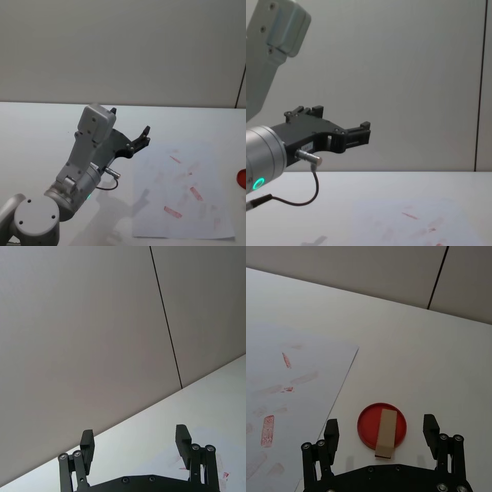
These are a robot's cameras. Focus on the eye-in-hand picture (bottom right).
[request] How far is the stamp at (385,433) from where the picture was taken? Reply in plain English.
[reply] The picture puts the stamp at (385,433) at a depth of 22cm.
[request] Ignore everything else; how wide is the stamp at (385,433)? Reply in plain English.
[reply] A grasp on the stamp at (385,433) requires a jaw opening of about 2cm.
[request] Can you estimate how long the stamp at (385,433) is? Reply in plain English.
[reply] A ruler laid along the stamp at (385,433) would read about 5cm.
